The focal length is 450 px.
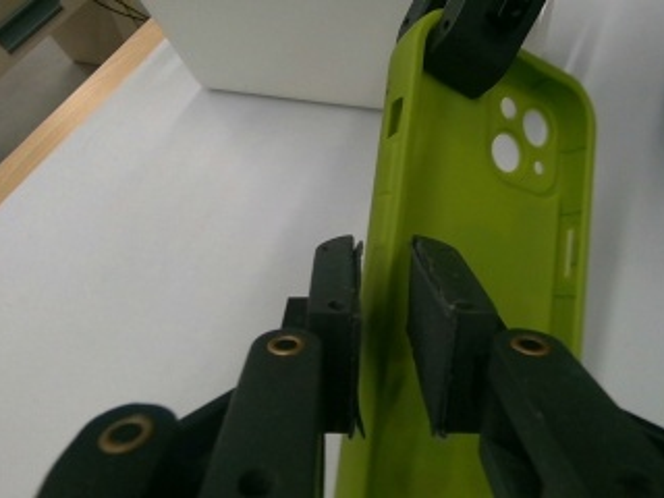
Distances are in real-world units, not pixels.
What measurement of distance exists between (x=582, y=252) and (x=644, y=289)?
3.02 inches

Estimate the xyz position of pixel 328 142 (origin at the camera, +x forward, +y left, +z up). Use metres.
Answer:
(0.309, 0.002, 0.073)

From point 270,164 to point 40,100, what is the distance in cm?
189.0

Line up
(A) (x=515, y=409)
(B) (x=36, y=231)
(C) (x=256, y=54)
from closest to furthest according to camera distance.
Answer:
(A) (x=515, y=409) < (C) (x=256, y=54) < (B) (x=36, y=231)

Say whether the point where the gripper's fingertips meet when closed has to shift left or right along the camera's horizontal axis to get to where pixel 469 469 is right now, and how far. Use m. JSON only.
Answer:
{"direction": "right", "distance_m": 0.028}

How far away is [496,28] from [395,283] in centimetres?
7.6

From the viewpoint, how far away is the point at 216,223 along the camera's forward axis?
0.297m

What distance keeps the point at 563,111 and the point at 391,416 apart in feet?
0.395

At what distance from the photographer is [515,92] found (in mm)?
153

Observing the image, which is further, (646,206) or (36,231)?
(36,231)

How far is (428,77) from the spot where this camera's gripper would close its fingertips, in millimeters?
66

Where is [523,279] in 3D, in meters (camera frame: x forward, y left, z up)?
(0.152, -0.065, -0.010)

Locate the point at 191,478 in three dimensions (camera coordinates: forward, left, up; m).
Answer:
(0.063, 0.020, -0.032)

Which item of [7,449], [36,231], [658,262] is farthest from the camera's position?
[36,231]

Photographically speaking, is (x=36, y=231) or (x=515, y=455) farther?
(x=36, y=231)

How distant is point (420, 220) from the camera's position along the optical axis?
0.130 metres

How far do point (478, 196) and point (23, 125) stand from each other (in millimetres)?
2006

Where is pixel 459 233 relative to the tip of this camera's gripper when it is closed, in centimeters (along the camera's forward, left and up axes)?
(2.5, -2.8, 1.2)

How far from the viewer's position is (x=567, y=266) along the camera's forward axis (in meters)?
0.155

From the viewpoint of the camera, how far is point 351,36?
0.846 feet

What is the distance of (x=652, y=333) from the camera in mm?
190

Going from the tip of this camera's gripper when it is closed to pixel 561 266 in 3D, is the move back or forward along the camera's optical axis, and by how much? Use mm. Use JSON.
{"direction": "forward", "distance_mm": 44}

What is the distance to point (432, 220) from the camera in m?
0.133

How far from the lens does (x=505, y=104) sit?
15.2 centimetres

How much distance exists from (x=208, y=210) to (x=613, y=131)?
0.823 ft

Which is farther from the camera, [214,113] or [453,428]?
[214,113]

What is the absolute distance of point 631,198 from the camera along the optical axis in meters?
0.225
